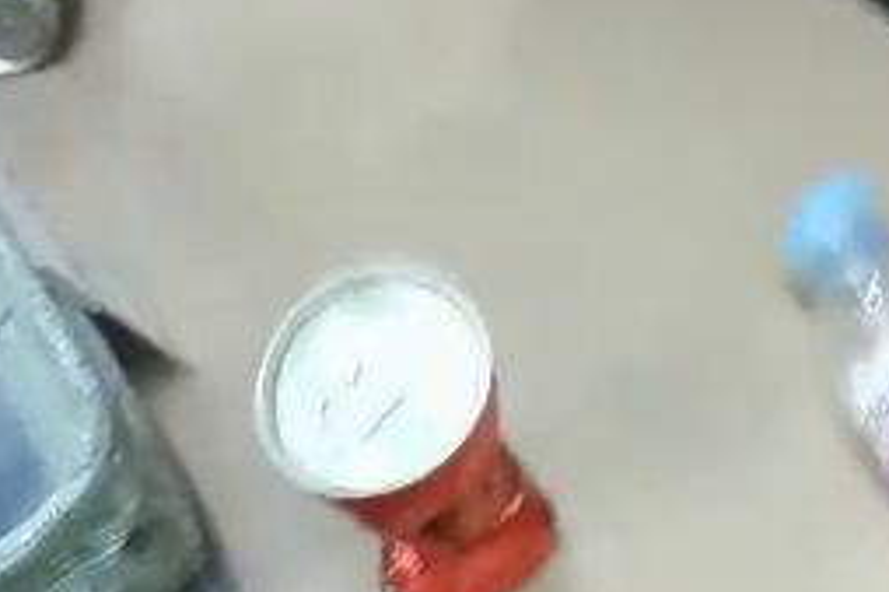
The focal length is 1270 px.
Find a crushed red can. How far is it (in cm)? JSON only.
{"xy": [372, 397], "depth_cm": 26.9}
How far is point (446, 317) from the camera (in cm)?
27.3
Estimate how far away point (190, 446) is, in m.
0.41
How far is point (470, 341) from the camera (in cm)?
26.8
